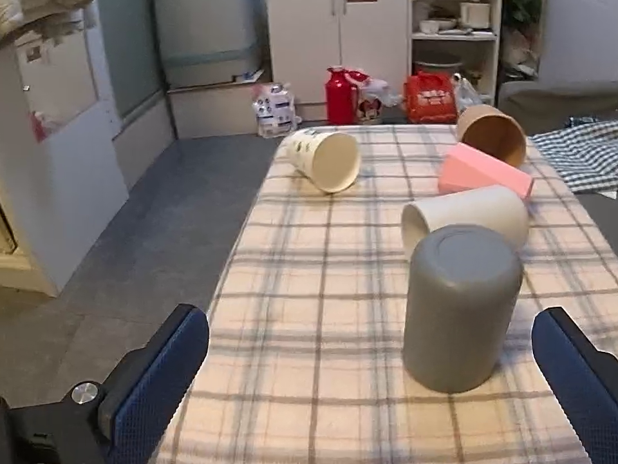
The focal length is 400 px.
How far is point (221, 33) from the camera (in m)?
1.72
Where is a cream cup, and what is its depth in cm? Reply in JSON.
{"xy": [324, 160], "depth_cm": 45.7}
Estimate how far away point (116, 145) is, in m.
1.40
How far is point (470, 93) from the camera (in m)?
1.85
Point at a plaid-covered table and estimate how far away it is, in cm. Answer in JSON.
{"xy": [319, 432], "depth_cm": 22.2}
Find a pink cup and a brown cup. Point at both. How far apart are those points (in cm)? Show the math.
Pink cup: pixel (483, 173), depth ≈ 40.4 cm
Brown cup: pixel (492, 136), depth ≈ 51.6 cm
Gap in the image plane ≈ 7.5 cm
Depth gap = 51.6 - 40.4 = 11.2 cm
Distance = sqrt(gap in the image plane^2 + depth gap^2) = sqrt(7.5^2 + 11.2^2) = 13.5 cm
